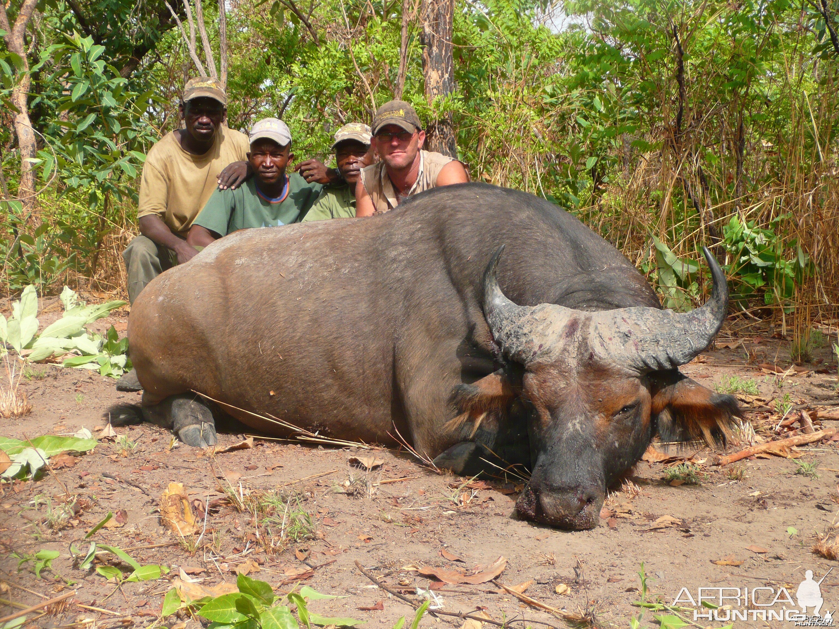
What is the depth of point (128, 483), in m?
3.67
